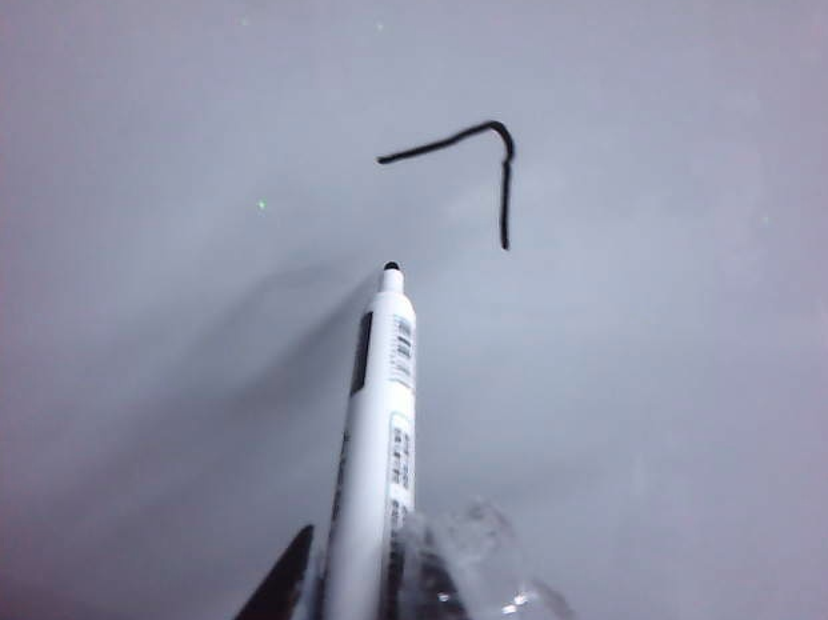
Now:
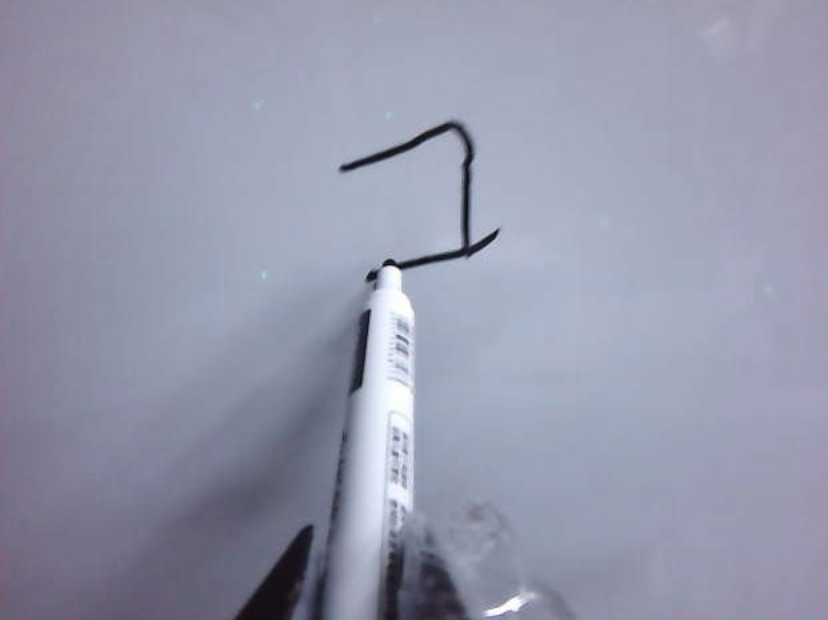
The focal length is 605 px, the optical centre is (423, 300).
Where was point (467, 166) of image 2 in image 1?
[507, 164]
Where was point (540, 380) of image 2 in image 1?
[566, 364]
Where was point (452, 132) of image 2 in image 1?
[493, 131]
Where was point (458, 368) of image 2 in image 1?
[487, 350]
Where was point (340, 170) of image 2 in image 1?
[377, 162]
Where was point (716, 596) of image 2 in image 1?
[713, 549]
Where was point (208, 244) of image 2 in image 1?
[241, 227]
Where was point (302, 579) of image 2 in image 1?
on the gripper
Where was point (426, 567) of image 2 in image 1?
on the gripper
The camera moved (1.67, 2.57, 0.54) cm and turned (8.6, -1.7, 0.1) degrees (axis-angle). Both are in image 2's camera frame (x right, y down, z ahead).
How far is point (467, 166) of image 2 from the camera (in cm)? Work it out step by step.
Same point in image 1: (507, 164)
Lens distortion: small
With the camera's turn undone = (507, 164) rotated by (-8.6, 1.7, -0.1) degrees = (523, 256)
Parallax in y = 256 - 166 = 90 px
Pixels from centre = 256 - 300 = -44 px
Depth = (focal length * move down - pixels from centre * move ahead) / parallax = (605 * 2.57 - (-44) * 0.54) / 90 = (1554.85 - (-23.76)) / 90 = 1578.61 / 90 = 17.5 cm
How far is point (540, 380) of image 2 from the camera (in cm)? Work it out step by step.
Same point in image 1: (566, 364)
Lens distortion: small
With the camera's turn undone = (566, 364) rotated by (-8.6, 1.7, -0.1) degrees = (590, 459)
Parallax in y = 459 - 380 = 79 px
Pixels from centre = 459 - 300 = 159 px
Depth = (focal length * move down - pixels from centre * move ahead) / parallax = (605 * 2.57 - 159 * 0.54) / 79 = (1554.85 - 85.86) / 79 = 1468.99 / 79 = 18.6 cm
